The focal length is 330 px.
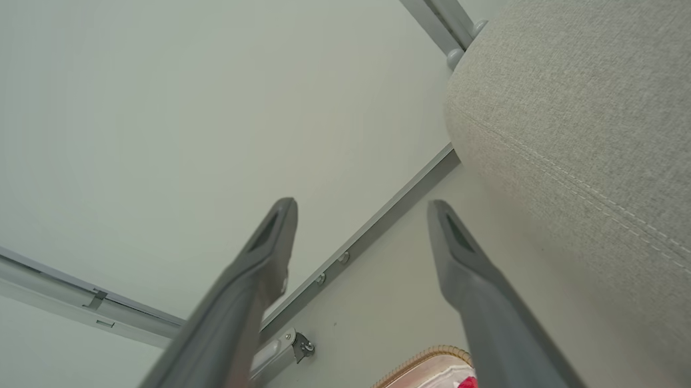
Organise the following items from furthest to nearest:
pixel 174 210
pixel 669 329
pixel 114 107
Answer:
pixel 174 210 > pixel 114 107 > pixel 669 329

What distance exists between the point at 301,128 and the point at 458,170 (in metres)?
0.420

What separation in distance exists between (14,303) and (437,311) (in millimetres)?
905

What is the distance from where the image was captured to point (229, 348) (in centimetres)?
6.5

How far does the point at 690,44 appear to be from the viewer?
180 millimetres

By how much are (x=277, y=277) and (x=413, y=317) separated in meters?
0.691

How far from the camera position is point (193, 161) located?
28.86 inches

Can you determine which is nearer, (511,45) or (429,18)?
(511,45)

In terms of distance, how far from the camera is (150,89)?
0.645 m

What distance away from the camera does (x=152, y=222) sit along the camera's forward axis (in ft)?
2.619

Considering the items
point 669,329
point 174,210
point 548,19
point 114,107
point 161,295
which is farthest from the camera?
point 161,295

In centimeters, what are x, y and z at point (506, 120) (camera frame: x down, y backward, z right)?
(-6.9, -30.4, 14.9)

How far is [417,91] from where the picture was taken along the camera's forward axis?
2.370 feet

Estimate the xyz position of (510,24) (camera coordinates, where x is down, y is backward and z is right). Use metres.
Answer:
(-0.181, -0.348, 0.175)

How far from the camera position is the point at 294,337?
886 millimetres

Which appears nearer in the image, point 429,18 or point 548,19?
point 548,19

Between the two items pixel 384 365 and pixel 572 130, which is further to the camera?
pixel 384 365

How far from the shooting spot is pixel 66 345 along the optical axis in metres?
0.684

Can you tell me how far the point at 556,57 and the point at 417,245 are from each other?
0.607 m

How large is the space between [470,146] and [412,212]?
54.5 cm

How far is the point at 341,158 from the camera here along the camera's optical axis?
78.0cm

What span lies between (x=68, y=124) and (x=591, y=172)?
0.850m

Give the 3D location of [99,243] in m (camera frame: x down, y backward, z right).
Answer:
(0.125, -0.806, -0.616)
